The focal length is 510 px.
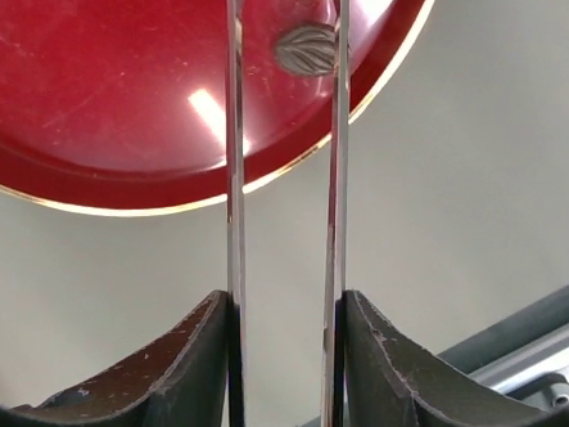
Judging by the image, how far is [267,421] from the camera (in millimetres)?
325

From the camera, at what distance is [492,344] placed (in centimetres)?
30.7

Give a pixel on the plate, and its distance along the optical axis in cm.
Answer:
(43, 73), 24.9 cm

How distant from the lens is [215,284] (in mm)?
290

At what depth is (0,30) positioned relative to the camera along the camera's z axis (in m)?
0.243

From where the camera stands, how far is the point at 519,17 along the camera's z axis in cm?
23.6

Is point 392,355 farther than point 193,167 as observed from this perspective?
No

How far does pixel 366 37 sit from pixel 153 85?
105mm

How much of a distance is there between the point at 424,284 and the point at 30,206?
0.734 feet

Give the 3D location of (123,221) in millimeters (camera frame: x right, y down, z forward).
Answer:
(-88, 5, 278)

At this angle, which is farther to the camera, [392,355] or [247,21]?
[247,21]

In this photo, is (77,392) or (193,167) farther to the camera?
(193,167)

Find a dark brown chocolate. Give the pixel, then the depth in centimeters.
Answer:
(306, 48), 23.1 centimeters

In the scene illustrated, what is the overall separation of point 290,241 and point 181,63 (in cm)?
10.7

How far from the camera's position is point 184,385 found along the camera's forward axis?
0.268ft

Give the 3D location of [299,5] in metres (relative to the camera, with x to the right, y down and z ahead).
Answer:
(0.007, -0.095, 0.234)

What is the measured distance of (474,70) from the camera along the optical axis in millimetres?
245

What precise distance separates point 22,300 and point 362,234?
0.203 meters

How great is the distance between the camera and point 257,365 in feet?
1.014
